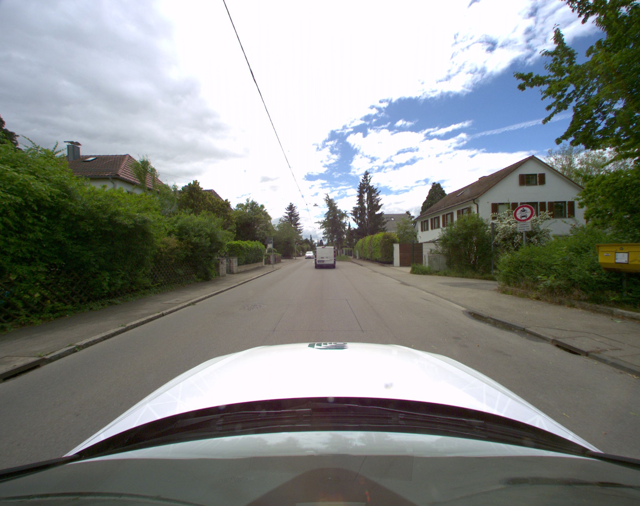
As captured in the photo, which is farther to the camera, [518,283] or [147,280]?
[147,280]

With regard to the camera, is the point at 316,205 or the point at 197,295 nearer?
the point at 197,295

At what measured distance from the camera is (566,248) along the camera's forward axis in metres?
6.56

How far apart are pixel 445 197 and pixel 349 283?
29.0 m

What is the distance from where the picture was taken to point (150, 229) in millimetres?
7341

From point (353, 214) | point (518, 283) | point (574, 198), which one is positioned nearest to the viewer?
point (574, 198)

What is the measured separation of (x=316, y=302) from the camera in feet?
23.5

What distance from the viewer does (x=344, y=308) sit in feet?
21.0

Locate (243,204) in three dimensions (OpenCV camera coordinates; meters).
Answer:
(-11.92, -6.89, 35.35)

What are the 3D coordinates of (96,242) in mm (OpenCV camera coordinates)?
(-6130, -240, 6447)

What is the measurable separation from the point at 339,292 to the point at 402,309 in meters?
2.97

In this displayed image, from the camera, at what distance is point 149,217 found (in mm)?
6998

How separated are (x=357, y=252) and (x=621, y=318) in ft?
108

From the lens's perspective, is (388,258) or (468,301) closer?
(468,301)

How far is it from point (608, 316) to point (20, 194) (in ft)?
40.1

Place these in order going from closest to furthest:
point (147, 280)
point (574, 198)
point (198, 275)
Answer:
point (574, 198) → point (147, 280) → point (198, 275)

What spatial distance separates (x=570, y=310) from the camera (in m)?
5.23

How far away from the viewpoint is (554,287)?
6.09m

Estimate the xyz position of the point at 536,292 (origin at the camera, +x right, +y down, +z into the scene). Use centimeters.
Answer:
(564, 106, 636)

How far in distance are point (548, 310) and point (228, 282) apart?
12.0m

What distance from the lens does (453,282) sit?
35.6ft

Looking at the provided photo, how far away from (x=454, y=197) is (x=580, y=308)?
26.3 metres

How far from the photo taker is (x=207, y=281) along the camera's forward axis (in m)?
12.5
